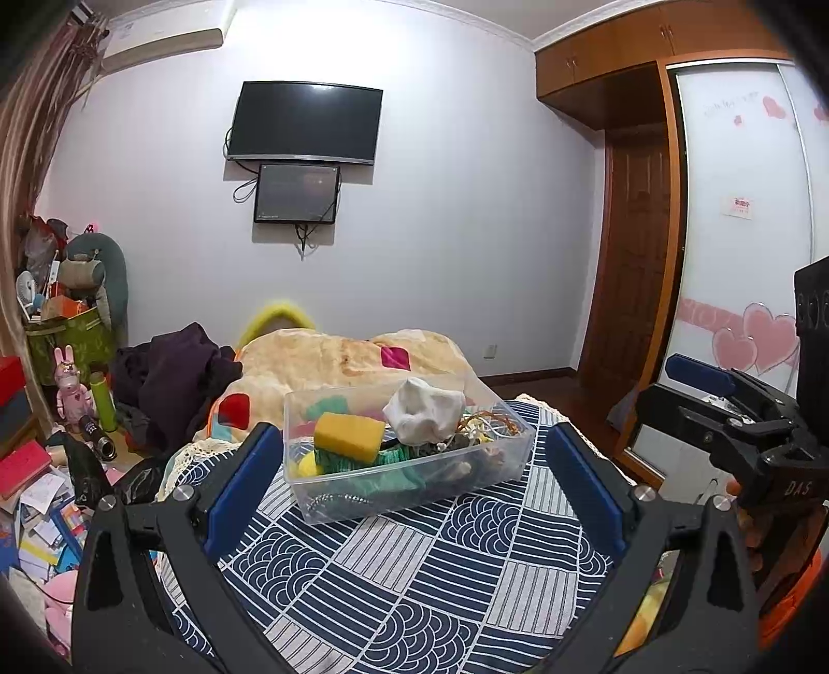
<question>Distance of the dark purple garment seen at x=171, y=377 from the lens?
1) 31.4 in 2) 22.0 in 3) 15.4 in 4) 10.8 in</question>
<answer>2</answer>
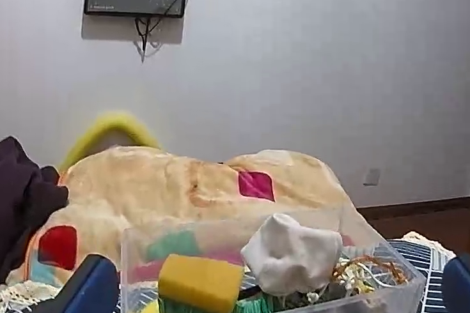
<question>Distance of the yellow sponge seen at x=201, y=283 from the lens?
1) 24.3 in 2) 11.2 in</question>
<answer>2</answer>
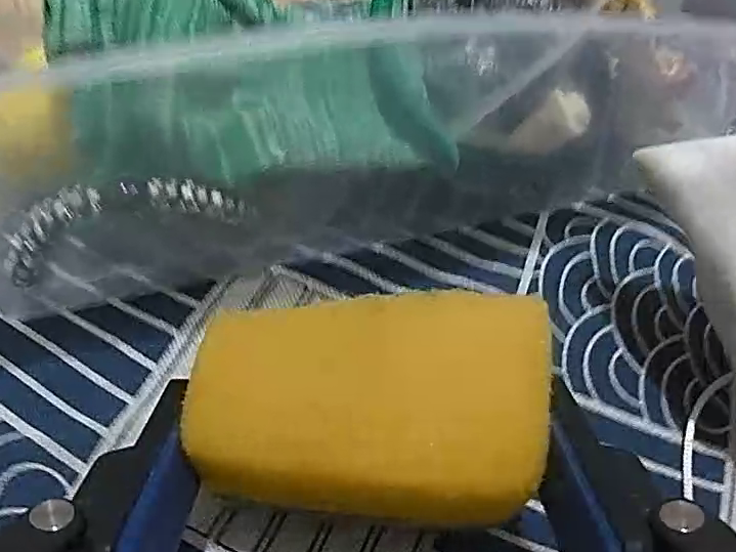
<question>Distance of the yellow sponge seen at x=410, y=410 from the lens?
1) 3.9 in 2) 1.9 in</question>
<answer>1</answer>
